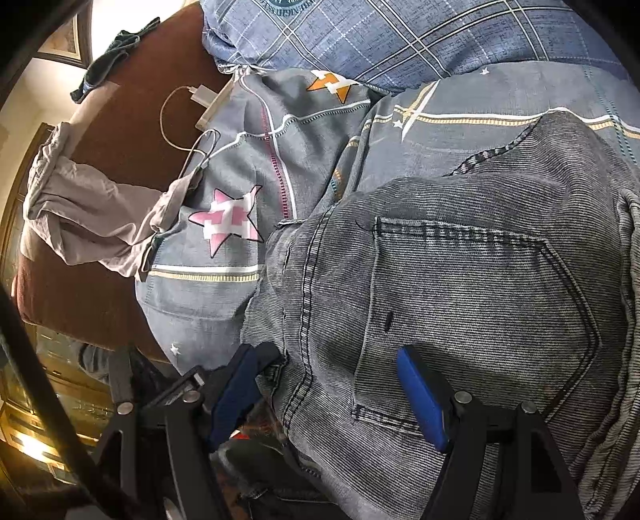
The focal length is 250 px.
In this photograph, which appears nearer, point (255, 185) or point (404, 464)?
point (404, 464)

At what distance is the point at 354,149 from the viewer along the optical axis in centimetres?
26.2

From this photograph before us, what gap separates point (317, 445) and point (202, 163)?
381mm

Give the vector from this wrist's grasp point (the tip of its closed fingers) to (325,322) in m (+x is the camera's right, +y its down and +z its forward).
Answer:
(-0.001, -0.012, 0.013)

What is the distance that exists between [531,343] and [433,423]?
57 millimetres

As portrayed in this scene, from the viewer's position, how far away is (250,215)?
0.26 meters

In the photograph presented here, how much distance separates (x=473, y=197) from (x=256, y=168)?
255mm

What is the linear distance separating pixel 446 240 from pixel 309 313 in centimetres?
9.1

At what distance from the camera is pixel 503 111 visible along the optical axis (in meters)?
0.13

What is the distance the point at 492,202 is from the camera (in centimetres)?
9.6

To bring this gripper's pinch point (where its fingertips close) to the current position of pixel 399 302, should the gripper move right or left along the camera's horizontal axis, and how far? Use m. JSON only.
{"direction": "right", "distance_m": 0.036}

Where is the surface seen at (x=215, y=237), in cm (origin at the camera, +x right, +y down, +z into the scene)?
(-12.2, -4.8, 25.3)

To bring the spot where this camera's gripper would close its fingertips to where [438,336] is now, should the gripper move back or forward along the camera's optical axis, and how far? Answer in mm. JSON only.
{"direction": "back", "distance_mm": 25}

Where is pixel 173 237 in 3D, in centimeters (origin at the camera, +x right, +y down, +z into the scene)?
(-20.7, -5.9, 28.7)

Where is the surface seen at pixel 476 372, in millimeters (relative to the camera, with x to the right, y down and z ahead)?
(68, 41, 90)

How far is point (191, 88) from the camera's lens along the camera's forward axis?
13.83 inches

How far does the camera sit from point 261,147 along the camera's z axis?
276mm

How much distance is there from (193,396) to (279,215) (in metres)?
0.22

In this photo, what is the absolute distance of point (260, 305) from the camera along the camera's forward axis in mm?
203

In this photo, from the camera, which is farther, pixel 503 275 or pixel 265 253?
pixel 265 253

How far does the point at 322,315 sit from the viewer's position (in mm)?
145

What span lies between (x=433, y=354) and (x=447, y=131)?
189mm

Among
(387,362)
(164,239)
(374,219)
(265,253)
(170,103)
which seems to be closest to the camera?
(387,362)

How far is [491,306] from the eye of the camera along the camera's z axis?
0.09 meters

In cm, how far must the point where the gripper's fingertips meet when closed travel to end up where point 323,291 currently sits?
3.6

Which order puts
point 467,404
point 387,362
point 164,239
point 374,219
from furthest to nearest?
point 164,239 → point 374,219 → point 387,362 → point 467,404
